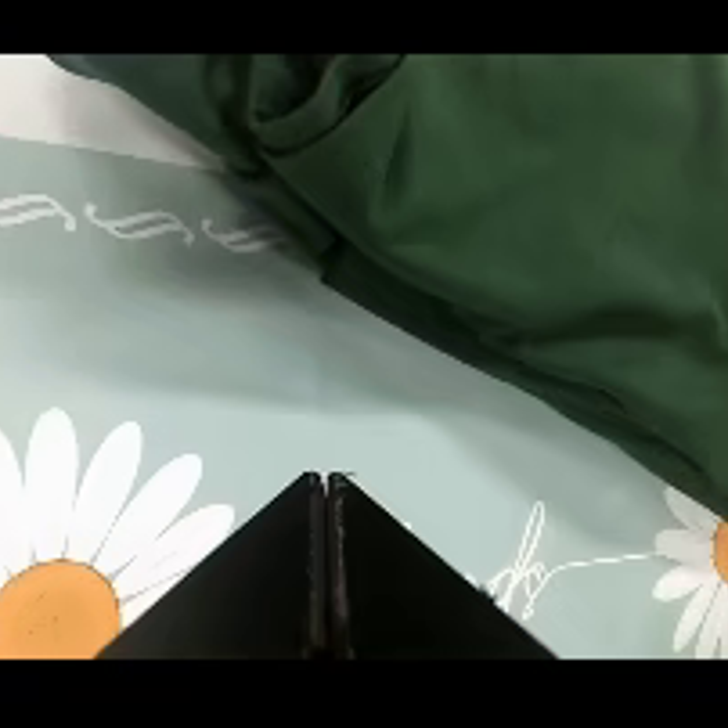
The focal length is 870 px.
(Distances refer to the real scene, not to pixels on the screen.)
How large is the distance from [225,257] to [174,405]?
1.87 inches

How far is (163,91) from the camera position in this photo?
0.240 metres

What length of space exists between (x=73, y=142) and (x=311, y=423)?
11.1 centimetres

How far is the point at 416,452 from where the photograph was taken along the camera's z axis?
0.304 meters

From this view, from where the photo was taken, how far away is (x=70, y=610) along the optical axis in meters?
0.239

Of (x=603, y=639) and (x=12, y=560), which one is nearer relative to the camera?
(x=12, y=560)

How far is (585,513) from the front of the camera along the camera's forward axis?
0.351m

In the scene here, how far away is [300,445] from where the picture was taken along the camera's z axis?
0.914 feet

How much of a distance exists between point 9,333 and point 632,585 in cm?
27.0

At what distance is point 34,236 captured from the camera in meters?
0.232

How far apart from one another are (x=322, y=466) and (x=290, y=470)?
0.012 meters

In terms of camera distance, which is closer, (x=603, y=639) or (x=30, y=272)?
(x=30, y=272)

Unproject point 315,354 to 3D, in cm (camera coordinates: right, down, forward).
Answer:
(-1.6, -0.3, 28.1)

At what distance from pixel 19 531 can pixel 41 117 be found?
113mm

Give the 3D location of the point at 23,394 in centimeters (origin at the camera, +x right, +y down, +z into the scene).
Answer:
(-9.2, 0.8, 23.1)

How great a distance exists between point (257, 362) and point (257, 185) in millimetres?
55

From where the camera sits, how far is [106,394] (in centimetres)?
24.4

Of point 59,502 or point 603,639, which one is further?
point 603,639

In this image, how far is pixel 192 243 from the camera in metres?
0.258

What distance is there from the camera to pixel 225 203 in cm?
26.3

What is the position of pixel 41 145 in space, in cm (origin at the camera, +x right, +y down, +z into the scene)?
(-8.8, -5.9, 23.3)
